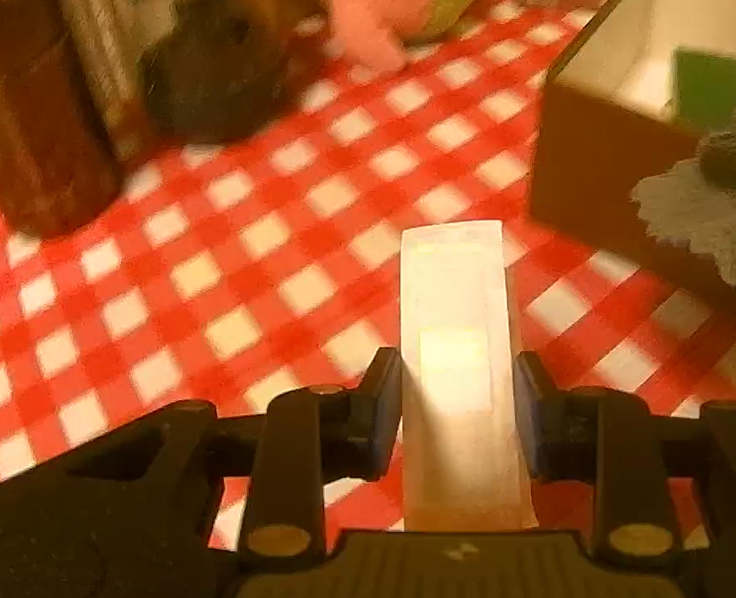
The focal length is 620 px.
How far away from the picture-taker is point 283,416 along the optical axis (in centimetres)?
9.8

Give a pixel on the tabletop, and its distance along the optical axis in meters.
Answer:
[165, 267], 0.405 meters

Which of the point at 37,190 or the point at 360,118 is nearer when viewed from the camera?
the point at 37,190

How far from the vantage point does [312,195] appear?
43.1 cm

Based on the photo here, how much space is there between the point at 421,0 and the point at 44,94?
305mm

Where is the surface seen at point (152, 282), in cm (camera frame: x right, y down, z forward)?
(-14.5, -0.8, 39.8)

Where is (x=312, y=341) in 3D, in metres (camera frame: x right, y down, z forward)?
(-0.033, 0.025, 0.364)

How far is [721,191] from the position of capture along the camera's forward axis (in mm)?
177

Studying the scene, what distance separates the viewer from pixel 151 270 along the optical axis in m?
0.405

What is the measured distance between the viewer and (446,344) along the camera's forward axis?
155 mm

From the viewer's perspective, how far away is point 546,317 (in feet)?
1.165

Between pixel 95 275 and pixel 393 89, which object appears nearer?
pixel 95 275

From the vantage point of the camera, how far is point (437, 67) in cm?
50.6

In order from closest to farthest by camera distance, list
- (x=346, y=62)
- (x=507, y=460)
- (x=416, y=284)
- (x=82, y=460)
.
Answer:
(x=82, y=460)
(x=507, y=460)
(x=416, y=284)
(x=346, y=62)

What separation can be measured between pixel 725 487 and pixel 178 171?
1.475ft

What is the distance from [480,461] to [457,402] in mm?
16

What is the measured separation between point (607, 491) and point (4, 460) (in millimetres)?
366

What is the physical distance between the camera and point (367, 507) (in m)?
0.303
